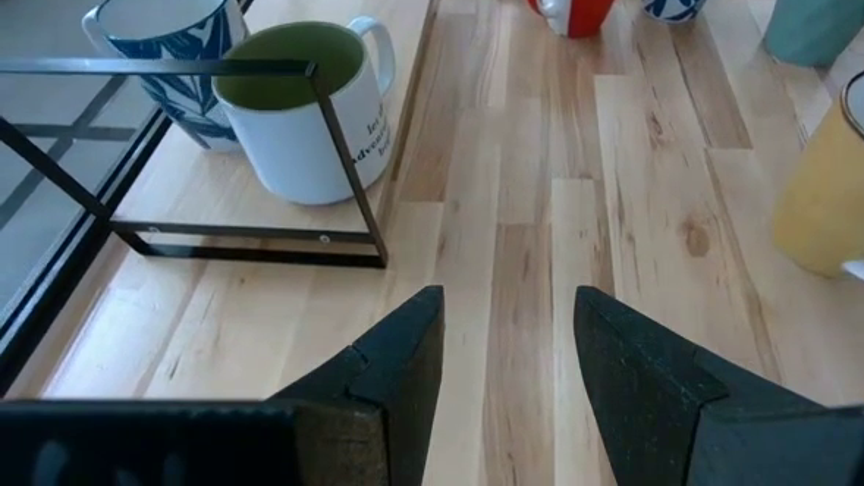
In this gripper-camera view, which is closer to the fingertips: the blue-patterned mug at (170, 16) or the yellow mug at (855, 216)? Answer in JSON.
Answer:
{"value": "yellow mug"}
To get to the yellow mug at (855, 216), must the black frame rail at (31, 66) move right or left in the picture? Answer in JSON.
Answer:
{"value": "right"}
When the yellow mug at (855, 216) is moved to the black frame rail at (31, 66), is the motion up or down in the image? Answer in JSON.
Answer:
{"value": "up"}
